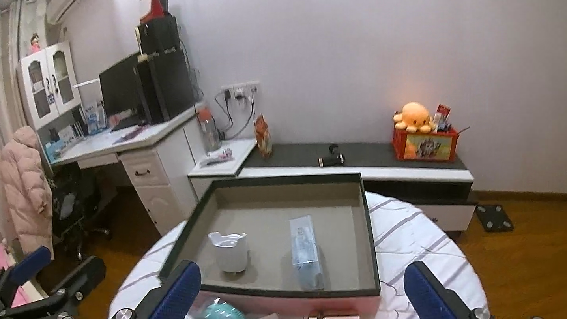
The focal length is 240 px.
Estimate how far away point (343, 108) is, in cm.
124.9
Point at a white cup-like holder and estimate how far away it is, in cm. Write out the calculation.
Location: (229, 250)
Opposite edges: (227, 234), (227, 273)
Size in pixels = 273 − 234 = 39 px
Real size ≈ 5.4 cm
Depth = focal length × real size / size in pixels = 240 × 5.4 / 39 = 33.2 cm
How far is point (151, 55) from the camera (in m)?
0.895
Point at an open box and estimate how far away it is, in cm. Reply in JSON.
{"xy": [368, 236], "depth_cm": 30.9}
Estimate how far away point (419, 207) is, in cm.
107.3
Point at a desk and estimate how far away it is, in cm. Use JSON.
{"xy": [108, 139], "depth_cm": 113.7}
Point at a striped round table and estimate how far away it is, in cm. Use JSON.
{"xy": [424, 240], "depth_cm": 33.7}
